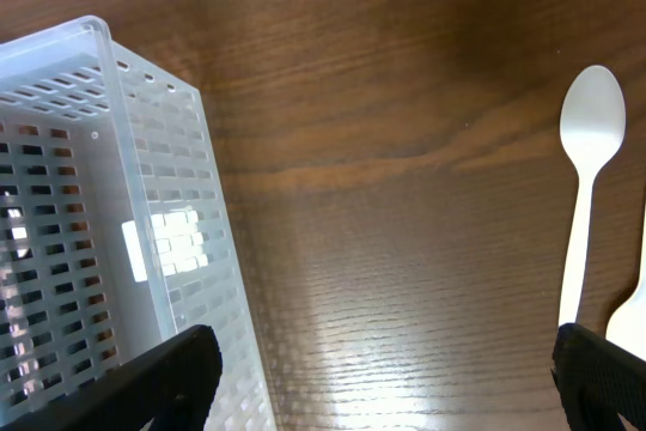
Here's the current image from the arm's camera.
(1) Which of the white utensil at [639, 331] or the spoon at [593, 102] survives longer if the picture is cropped upward from its bottom?
Solution: the spoon
(2) Which half of the frame is the better place to drop a tool that must not touch the spoon at [593, 102], left or right?
Solution: left
(3) Pushing it away from the image centre, which direction does the spoon at [593, 102] go: right or left?
Solution: right
